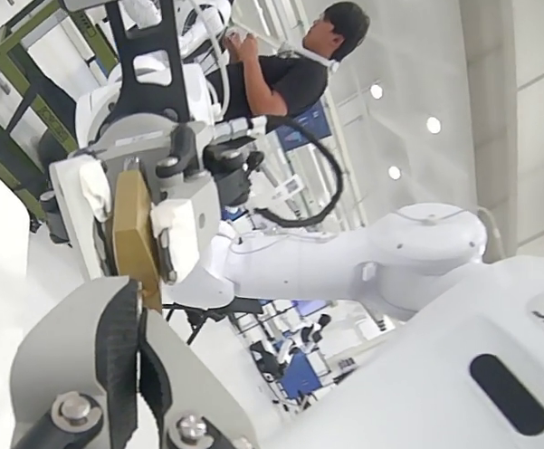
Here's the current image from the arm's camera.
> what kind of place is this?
a bright indoor robotics lab or workspace
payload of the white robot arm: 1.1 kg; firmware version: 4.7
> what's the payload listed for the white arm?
1.1 kg
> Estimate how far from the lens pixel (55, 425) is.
6.6 centimetres
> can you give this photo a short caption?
robot arms up close in a bright room
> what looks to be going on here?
robot grippers handling an object
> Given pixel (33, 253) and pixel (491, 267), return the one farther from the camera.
pixel (33, 253)
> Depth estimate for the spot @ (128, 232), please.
12.2 centimetres
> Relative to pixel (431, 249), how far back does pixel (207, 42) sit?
181.5 centimetres
